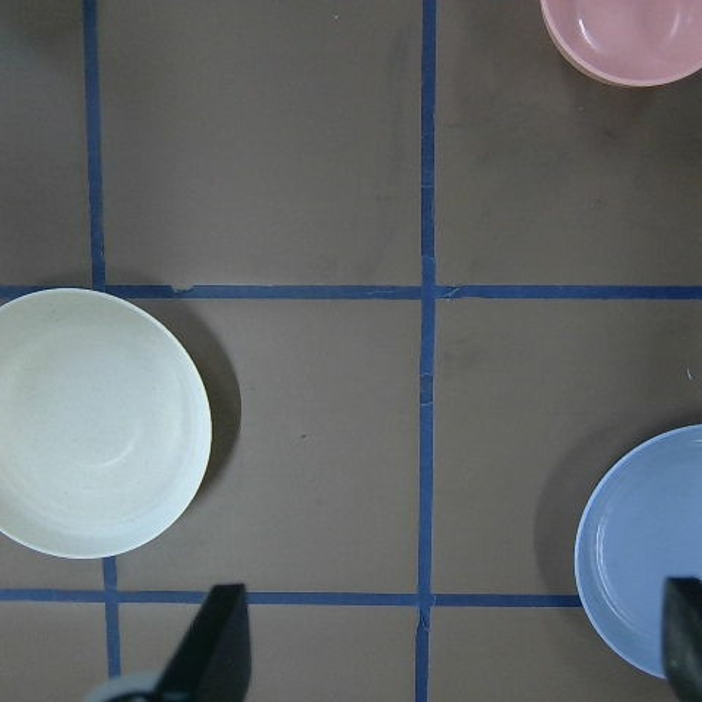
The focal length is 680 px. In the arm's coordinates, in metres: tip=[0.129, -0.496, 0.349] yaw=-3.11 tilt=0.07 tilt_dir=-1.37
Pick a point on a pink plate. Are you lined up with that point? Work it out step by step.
Pink plate: pixel (623, 43)
Where the gripper would land: (424, 406)
Error right in the image ≈ 0.146 m
Error up in the image ≈ 0.257 m
Image right, in the arm's axes = (cos(yaw), sin(yaw)) = (cos(-3.11), sin(-3.11)) = (-1.000, -0.032)
Image up, in the arm's axes = (-sin(yaw), cos(yaw)) = (0.032, -1.000)
Move = error right × image right + error up × image up = 0.146 × (-1.000, -0.032) + 0.257 × (0.032, -1.000) = (-0.138, -0.262) m
Goal = tip + move = (0.129, -0.496) + (-0.138, -0.262) = (-0.009, -0.758) m
Distance to move = √((-0.138)² + (-0.262)²) = 0.296 m
Lined up (within 0.02 m)? 0.296 ≥ 0.02, so no
